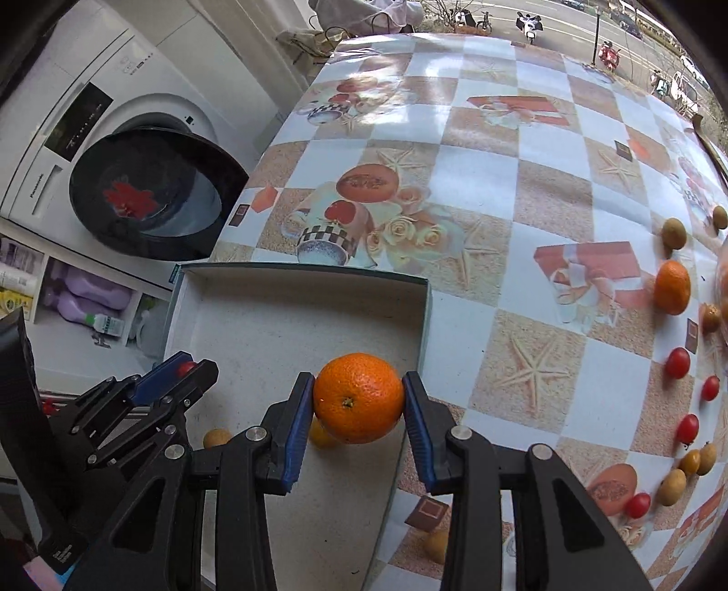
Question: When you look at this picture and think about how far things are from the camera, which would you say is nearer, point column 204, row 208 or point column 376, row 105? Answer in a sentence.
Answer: Of point column 204, row 208 and point column 376, row 105, the lower depth value goes to point column 376, row 105.

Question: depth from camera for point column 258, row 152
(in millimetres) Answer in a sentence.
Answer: The z-distance from the camera to point column 258, row 152 is 1010mm.

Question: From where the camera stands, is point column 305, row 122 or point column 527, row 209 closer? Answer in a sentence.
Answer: Comparing how far point column 305, row 122 and point column 527, row 209 are from the camera, the nearer is point column 527, row 209.

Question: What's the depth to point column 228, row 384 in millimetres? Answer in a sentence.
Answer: The distance between the lens and point column 228, row 384 is 201mm.

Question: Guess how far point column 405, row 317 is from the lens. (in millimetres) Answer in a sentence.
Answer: Looking through the camera, point column 405, row 317 is about 172mm away.

